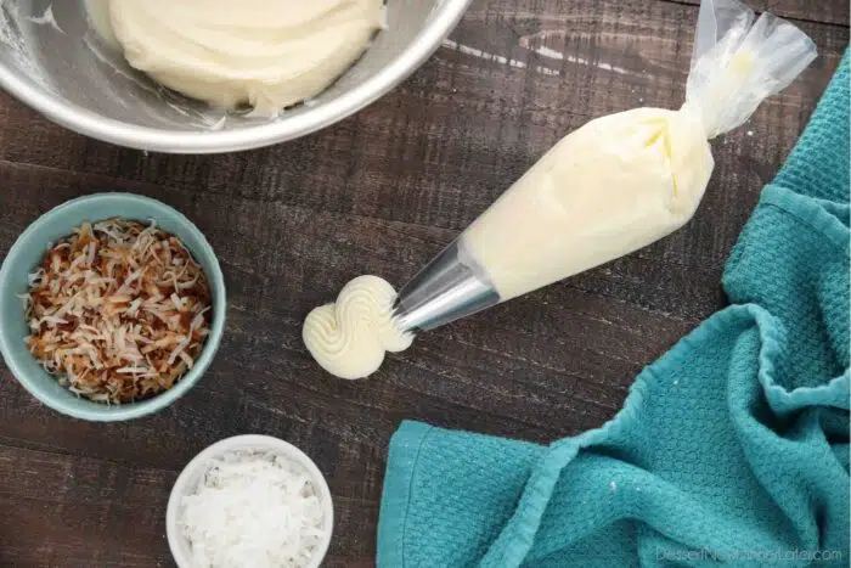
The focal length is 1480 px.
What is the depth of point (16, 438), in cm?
71.5
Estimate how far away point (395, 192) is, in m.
0.723
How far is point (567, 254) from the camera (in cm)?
67.2
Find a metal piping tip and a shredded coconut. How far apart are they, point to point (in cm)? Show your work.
Metal piping tip: pixel (444, 291), depth ≈ 69.6 cm
Shredded coconut: pixel (118, 311), depth ≈ 68.6 cm
Gap across the image ≈ 15.2 cm
Depth gap = 69.6 - 68.6 = 1.0 cm
Distance = √(gap across the image² + depth gap²) = √(15.2² + 1.0²) = 15.2 cm
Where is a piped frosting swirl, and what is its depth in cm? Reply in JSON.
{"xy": [355, 329], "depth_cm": 69.8}
